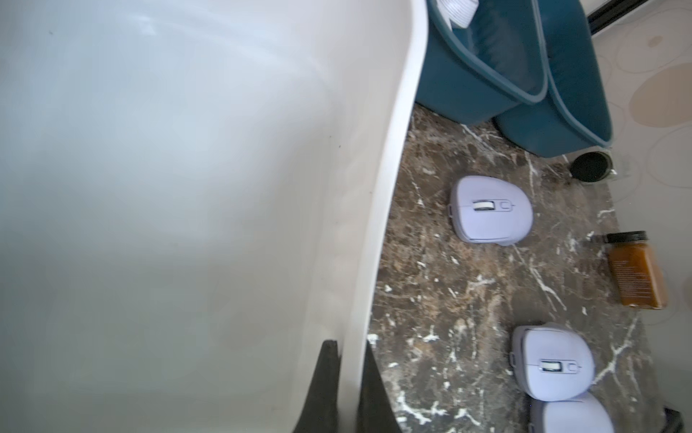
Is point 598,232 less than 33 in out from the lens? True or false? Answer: True.
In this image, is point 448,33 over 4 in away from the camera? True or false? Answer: True.
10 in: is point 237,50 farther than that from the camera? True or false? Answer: False.
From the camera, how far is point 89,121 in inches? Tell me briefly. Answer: 4.2 in.
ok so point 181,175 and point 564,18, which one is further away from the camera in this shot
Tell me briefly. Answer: My answer is point 564,18.
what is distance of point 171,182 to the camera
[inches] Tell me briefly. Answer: 4.4 in.
